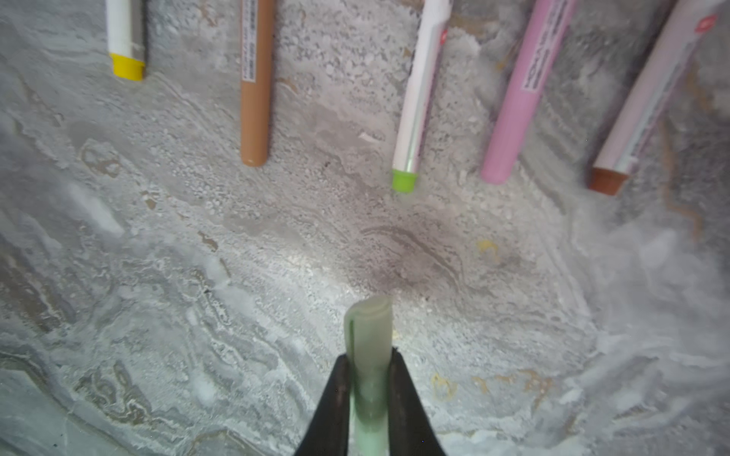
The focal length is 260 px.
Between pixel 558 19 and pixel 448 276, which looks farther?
pixel 448 276

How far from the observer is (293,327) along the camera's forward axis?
0.135 meters

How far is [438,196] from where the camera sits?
0.357ft

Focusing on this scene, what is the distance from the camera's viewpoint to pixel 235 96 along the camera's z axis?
0.357ft

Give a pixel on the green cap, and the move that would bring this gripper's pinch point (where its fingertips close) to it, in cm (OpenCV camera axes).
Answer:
(371, 327), offset (0.2, -1.7, -0.8)

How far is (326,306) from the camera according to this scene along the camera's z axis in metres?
0.129

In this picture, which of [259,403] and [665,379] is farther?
[259,403]

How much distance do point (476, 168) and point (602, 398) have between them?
0.123 metres

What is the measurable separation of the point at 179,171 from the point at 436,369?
155 millimetres

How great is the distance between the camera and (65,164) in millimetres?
127

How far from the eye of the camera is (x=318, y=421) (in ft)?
0.211

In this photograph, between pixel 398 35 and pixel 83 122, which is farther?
pixel 83 122

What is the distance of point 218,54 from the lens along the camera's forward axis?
0.106m

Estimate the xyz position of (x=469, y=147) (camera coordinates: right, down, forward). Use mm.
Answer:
(41, -28, 102)

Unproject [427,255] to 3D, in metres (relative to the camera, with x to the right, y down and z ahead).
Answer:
(0.027, 0.014, 0.116)

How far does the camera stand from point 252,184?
11.8 cm

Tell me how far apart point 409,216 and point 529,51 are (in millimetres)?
67

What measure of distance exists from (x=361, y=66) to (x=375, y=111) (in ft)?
0.054
